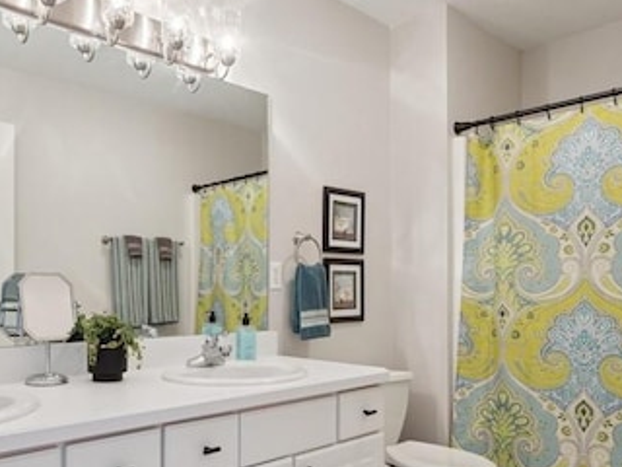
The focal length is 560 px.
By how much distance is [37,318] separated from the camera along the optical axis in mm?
1539

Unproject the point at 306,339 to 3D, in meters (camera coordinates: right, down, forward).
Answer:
(-0.03, 0.46, 2.43)

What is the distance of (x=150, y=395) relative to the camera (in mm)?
1384

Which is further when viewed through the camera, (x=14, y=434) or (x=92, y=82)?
(x=92, y=82)

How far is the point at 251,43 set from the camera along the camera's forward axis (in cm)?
238

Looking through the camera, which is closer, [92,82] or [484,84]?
[92,82]

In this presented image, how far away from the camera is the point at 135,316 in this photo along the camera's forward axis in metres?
1.85

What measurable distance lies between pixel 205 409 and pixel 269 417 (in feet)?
0.83

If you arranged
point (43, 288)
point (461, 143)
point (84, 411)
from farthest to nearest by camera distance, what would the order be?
1. point (461, 143)
2. point (43, 288)
3. point (84, 411)

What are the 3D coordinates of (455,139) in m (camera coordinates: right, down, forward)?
(0.67, -0.44, 2.94)

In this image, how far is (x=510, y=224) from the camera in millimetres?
2772

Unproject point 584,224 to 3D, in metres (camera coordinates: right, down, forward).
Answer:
(1.11, -0.02, 2.60)

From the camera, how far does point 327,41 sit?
276 cm

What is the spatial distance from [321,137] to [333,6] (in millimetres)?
642

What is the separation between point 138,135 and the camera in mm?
1940

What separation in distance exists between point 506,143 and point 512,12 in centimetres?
73

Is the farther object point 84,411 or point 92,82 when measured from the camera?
point 92,82

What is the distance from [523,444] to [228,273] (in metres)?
1.57

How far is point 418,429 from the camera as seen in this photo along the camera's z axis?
2870 mm

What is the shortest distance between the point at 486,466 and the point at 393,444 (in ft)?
1.41

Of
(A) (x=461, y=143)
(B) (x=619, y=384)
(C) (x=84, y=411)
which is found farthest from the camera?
(A) (x=461, y=143)

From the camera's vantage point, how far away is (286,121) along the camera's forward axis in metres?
2.49

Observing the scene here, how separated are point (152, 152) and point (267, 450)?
3.60 feet
